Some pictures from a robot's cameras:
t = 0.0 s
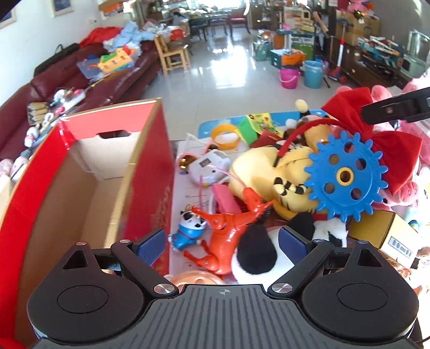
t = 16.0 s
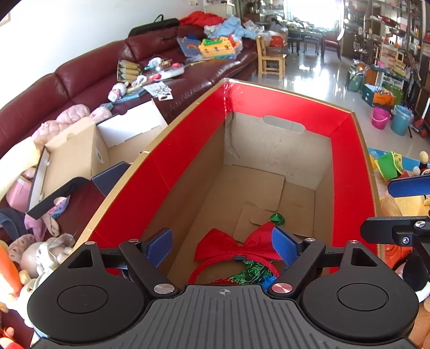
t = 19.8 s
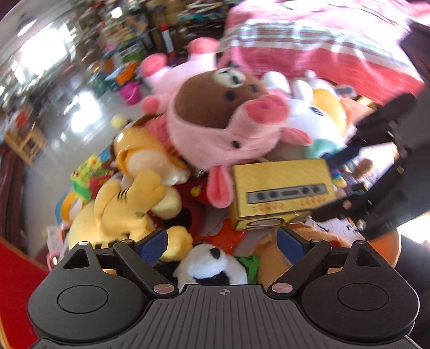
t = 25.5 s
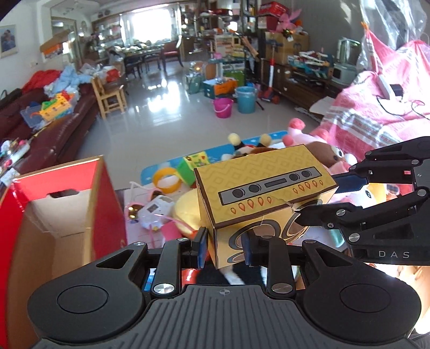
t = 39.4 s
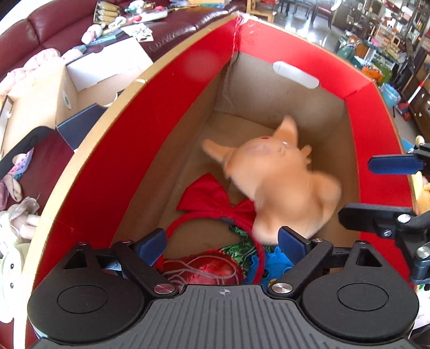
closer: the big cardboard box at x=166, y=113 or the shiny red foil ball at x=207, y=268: The big cardboard box
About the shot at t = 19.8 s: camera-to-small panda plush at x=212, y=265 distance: 0.153 m
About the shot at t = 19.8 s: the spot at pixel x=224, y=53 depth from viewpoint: 0.460 m
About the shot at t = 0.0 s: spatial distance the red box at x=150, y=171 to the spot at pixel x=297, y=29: 3.045 m
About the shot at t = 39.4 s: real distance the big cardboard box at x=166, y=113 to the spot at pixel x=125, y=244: 0.126 m
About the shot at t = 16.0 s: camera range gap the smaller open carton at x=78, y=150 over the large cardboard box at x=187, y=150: 0.185 m
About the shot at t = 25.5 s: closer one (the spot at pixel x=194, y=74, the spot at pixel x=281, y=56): The spot at pixel x=281, y=56
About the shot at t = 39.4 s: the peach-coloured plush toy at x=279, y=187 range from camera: 0.250 m
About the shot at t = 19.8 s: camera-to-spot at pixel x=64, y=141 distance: 1.680 m
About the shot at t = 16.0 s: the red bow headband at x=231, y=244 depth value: 0.366 m
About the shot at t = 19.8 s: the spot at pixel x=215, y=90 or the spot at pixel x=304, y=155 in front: The spot at pixel x=215, y=90
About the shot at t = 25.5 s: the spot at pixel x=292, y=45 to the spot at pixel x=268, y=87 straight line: 0.597 m
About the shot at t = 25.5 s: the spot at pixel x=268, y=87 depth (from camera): 2.168 m
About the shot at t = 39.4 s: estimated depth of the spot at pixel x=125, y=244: 0.093 m
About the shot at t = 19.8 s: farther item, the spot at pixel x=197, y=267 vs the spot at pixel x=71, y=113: The spot at pixel x=71, y=113
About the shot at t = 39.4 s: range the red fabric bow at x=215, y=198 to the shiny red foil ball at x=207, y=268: 0.116 m
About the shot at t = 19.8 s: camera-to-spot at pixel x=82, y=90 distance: 2.702 m
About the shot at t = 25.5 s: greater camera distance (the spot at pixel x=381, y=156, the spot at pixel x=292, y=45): The spot at pixel x=292, y=45
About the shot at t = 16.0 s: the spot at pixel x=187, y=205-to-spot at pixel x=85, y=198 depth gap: 0.159 m
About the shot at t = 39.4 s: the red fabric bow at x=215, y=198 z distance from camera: 0.327 m
